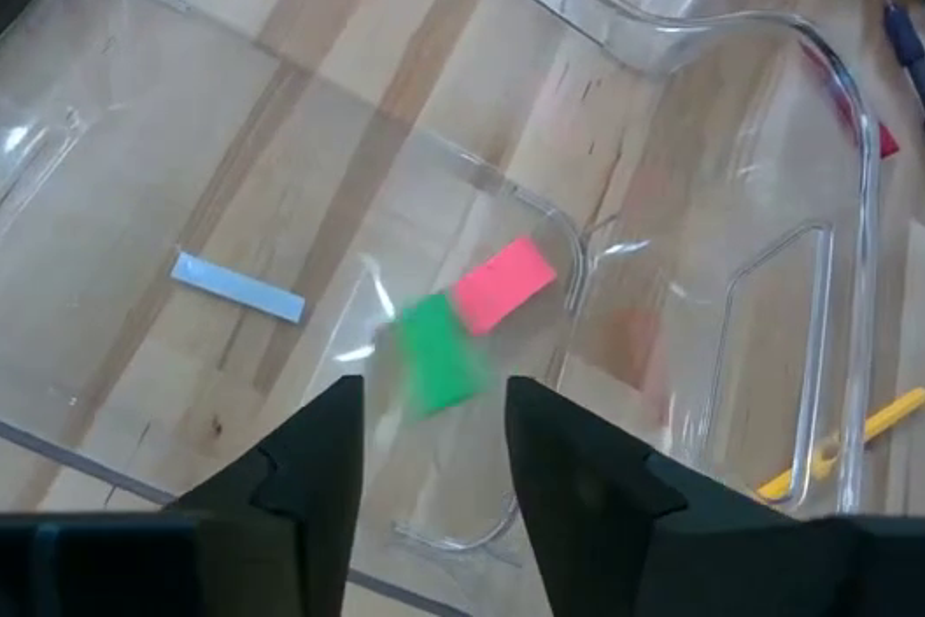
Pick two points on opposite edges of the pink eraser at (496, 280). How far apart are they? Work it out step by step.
True size ≈ 2.0 cm
Edges: (483, 263), (516, 307)
Apparent size = sqrt((516 - 483)^2 + (307 - 263)^2) = 55 px
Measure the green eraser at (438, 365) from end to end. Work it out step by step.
True size ≈ 3.8 cm
Edges: (412, 307), (455, 403)
Apparent size = sqrt((455 - 412)^2 + (403 - 307)^2) = 105 px
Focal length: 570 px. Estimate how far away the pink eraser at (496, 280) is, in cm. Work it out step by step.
Distance from the camera = focal length * true size / apparent size = 570 * 2.0 / 55 = 20.7 cm
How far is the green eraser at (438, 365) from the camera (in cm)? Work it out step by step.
Distance from the camera = focal length * true size / apparent size = 570 * 3.8 / 105 = 20.6 cm
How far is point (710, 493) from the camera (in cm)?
6.3
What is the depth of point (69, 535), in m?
0.04
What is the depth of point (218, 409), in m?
0.18
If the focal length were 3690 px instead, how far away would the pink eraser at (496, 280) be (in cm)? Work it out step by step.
Distance from the camera = focal length * true size / apparent size = 3690 * 2.0 / 55 = 134.2 cm
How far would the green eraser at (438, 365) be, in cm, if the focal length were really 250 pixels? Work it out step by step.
Distance from the camera = focal length * true size / apparent size = 250 * 3.8 / 105 = 9.0 cm
